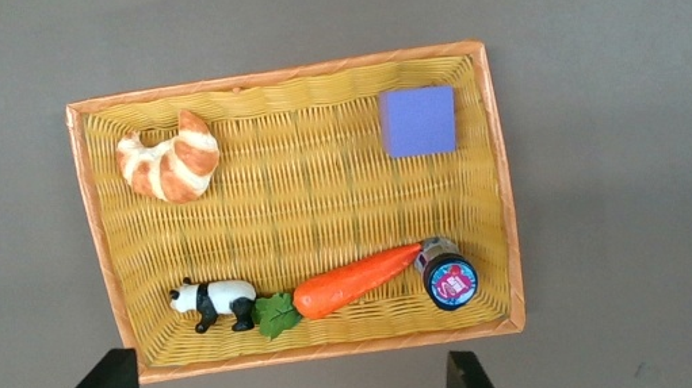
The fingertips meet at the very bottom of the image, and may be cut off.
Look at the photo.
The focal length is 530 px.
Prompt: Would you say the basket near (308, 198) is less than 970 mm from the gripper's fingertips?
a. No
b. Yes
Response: b.

